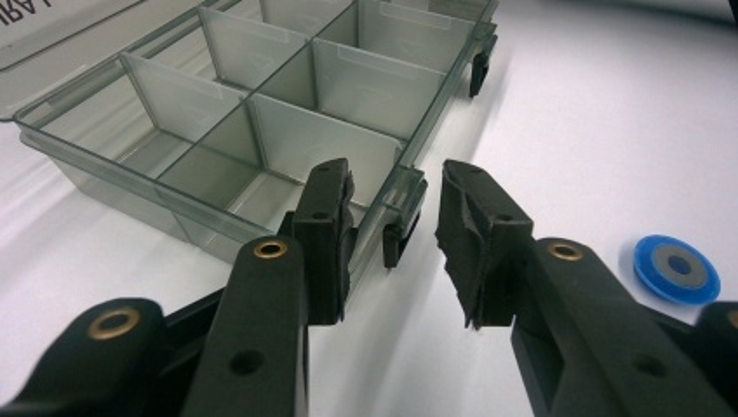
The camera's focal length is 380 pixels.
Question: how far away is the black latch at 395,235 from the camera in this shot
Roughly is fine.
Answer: 13cm

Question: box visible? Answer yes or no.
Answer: yes

